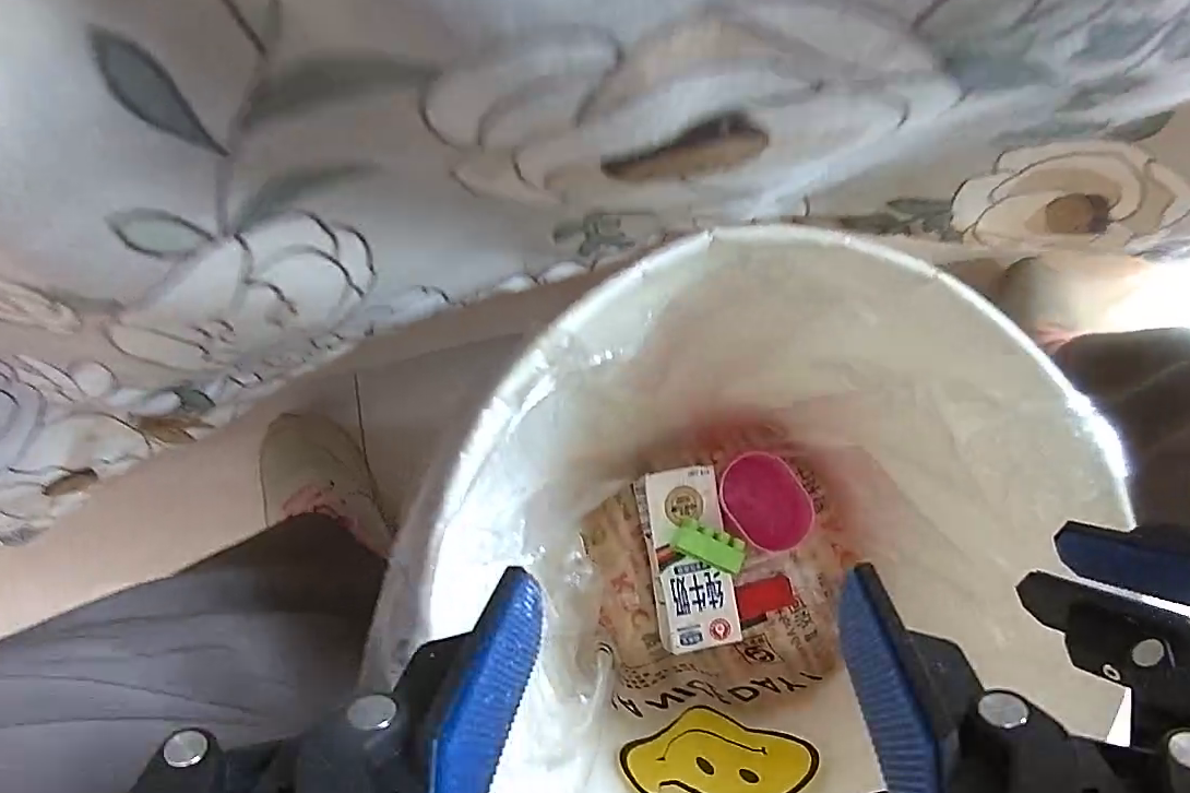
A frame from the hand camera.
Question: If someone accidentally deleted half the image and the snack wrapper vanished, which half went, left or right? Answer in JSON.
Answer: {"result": "right"}

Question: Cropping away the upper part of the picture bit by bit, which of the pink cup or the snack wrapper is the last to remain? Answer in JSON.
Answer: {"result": "the snack wrapper"}

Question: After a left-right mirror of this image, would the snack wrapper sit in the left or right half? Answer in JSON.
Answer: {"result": "left"}

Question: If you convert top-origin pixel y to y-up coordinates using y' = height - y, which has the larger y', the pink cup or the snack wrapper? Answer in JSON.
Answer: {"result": "the pink cup"}

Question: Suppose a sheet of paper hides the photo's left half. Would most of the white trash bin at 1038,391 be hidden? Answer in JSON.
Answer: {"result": "no"}

